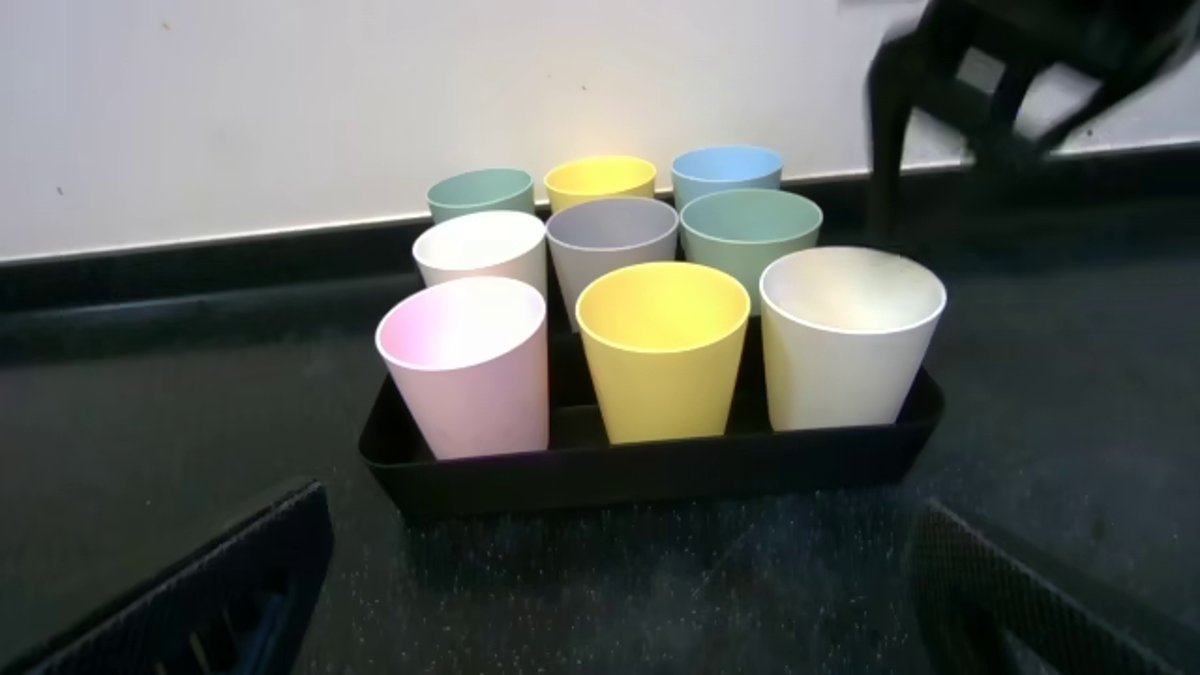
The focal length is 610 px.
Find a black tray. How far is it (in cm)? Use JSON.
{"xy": [589, 471], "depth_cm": 31.2}
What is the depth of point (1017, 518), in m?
0.299
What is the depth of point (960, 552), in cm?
7.7
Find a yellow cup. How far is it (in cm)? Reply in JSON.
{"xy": [660, 310], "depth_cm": 36.5}
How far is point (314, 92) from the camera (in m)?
0.557
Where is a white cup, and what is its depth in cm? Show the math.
Location: (852, 299)
Opposite edges: (850, 248), (861, 423)
Size in pixels = sqrt((861 - 850)^2 + (423 - 248)^2) = 175 px
Actual size ≈ 9.8 cm
Distance from the camera = focal length * actual size / size in pixels = 610 * 9.8 / 175 = 34.2 cm
